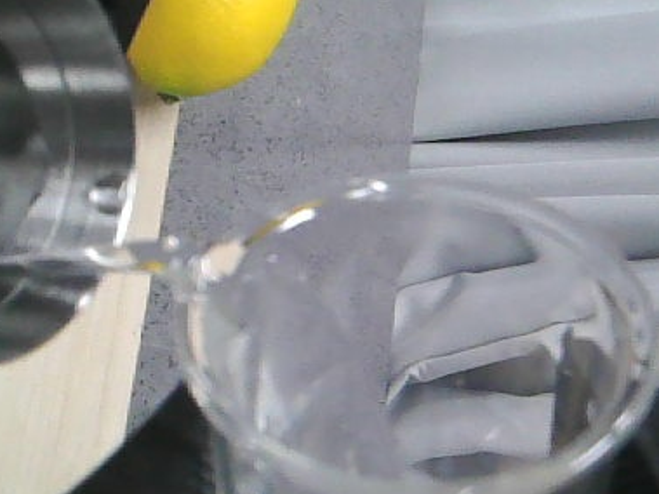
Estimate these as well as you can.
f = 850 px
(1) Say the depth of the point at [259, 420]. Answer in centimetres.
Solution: 10.7 cm
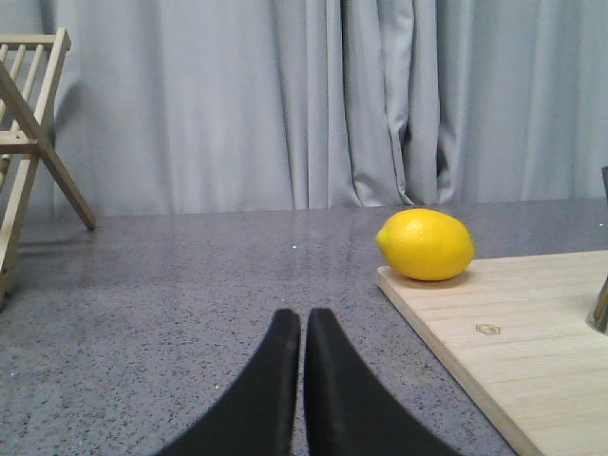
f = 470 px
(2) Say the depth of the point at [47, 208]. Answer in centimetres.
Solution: 74.1 cm
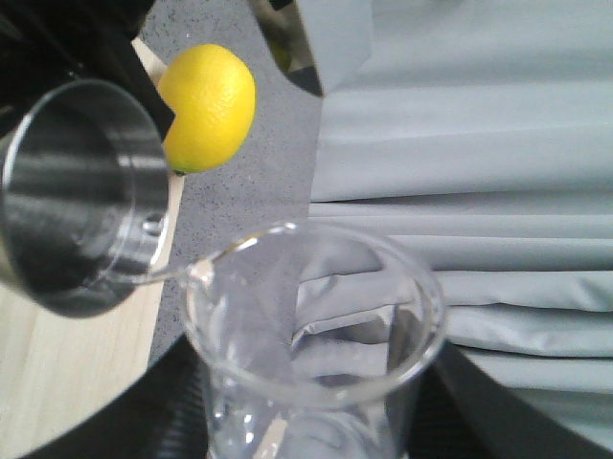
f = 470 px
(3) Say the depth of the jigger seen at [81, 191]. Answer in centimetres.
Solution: 10.8 cm
